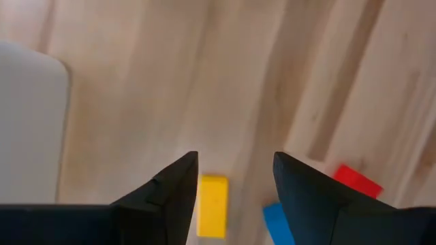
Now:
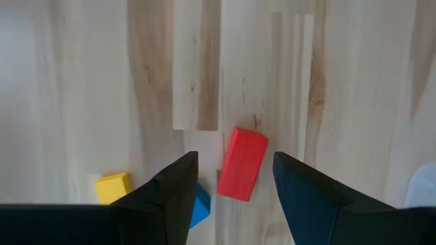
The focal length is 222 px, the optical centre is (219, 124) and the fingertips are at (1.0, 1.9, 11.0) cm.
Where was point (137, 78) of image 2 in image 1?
[266, 95]
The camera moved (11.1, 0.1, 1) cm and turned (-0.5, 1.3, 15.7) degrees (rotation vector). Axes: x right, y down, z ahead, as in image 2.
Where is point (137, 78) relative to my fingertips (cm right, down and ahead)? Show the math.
In image 1: (266, 95)
Lens distortion: small
Without the rotation = (266, 95) rotated by (0.5, -1.3, -15.7) degrees = (251, 82)
Disparity in x = 251 - 137 = 114 px
Pixels from centre = 251 - 219 = 32 px
Depth = (focal length × move right - pixels from centre × move ahead) / disparity = (222 × 11.1 - 32 × 1) / 114 = (2464.2 - 32) / 114 = 2432.2 / 114 = 21.3 cm
Right of the camera ≈ -8.0 cm
Down from the camera ≈ -4.5 cm
From the fingertips = (right, down, depth) - fingertips = (-8.0, -4.5, 21.3) - (1.0, 1.9, 11.0) = (-9.0, -6.4, 10.3) cm
Is that point where the fingertips would close? no
